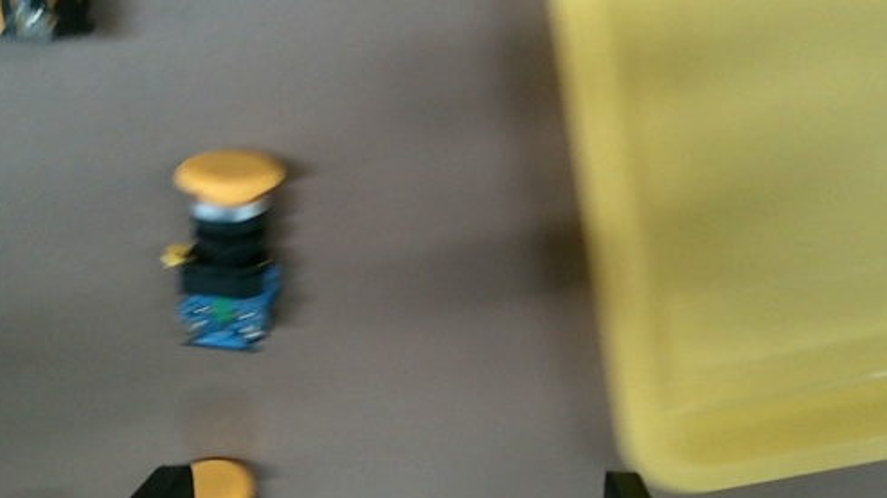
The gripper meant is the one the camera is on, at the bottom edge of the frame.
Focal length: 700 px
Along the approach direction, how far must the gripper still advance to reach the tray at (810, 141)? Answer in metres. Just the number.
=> 0.130
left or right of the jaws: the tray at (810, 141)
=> right
